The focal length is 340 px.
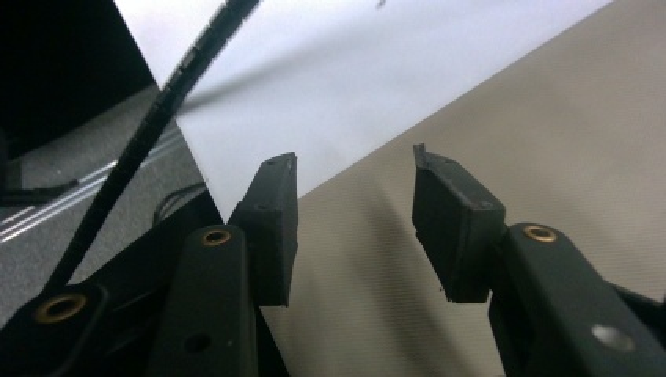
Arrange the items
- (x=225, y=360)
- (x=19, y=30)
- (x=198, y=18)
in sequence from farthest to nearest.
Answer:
1. (x=19, y=30)
2. (x=198, y=18)
3. (x=225, y=360)

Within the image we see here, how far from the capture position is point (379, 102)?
0.508ft

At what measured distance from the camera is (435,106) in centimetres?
15.1

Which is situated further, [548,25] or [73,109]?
[73,109]

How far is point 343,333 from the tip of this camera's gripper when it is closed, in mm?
42

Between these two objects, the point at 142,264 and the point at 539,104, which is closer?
the point at 539,104

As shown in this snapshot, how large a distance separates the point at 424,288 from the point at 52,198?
1249mm

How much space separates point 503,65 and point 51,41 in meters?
1.157

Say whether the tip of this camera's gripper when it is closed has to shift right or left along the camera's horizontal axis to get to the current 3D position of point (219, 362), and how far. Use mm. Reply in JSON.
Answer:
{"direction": "left", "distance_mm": 24}

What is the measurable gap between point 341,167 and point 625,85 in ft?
0.402

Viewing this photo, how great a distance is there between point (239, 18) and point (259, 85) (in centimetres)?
3.1

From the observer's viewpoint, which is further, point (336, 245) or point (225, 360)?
point (336, 245)

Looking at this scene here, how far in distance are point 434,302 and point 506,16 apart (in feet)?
0.489

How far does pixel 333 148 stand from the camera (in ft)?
0.482

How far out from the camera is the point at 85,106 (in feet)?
3.433

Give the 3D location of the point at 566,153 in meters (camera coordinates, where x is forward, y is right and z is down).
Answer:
(0.129, 0.089, -0.013)

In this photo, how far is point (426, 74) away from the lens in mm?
160

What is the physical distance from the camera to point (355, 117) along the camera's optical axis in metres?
0.153

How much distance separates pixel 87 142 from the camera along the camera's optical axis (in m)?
1.093

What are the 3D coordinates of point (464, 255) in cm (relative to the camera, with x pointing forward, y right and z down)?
(7.6, 2.9, 1.5)

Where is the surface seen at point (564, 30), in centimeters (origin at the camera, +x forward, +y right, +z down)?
(16.3, 11.2, -7.6)

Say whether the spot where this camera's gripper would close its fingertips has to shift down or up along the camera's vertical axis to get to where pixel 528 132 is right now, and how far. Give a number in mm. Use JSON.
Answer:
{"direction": "up", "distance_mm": 29}

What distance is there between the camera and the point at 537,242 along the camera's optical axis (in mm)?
69

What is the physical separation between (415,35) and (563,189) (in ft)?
0.336

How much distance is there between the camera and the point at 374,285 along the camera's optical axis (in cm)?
12.0

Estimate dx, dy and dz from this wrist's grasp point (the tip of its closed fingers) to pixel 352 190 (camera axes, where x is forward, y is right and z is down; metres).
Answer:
(0.029, -0.001, -0.006)

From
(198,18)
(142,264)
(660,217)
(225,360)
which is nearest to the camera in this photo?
(225,360)
